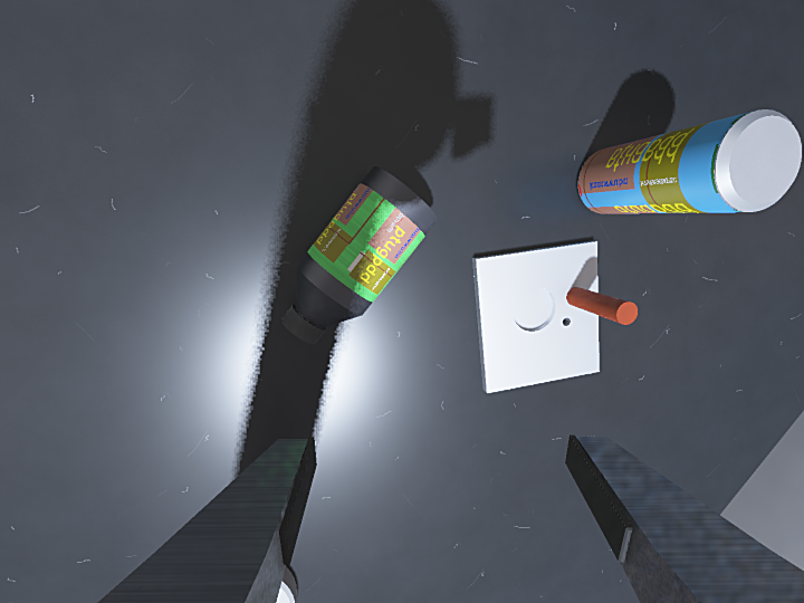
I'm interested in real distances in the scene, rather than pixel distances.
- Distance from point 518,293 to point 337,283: 160 mm
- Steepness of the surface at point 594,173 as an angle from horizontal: 90°
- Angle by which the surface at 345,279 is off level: 1°
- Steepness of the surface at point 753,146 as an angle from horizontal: 0°
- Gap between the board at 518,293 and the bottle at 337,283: 52 mm
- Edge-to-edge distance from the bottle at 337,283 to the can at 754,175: 130 mm
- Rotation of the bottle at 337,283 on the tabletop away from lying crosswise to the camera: 51°
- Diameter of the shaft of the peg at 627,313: 17 mm
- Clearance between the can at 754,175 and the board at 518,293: 23 mm
